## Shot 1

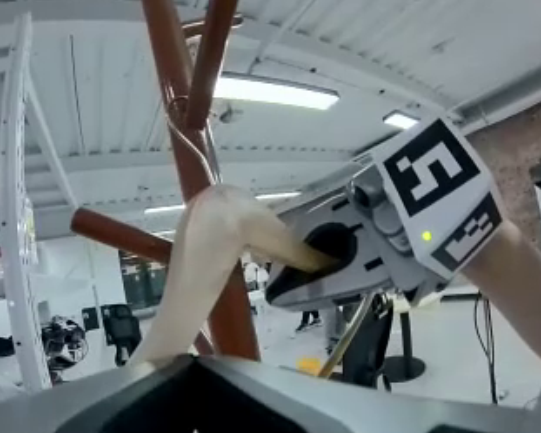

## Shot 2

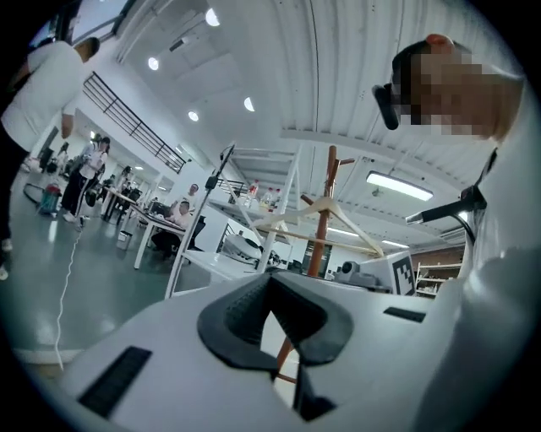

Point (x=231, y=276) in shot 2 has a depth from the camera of 70.5 centimetres.
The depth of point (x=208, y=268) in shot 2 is 72.5 centimetres.
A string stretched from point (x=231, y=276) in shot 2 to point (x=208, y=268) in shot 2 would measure 16.0 centimetres.
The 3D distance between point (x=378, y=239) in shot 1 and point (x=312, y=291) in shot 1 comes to 6.4 centimetres.
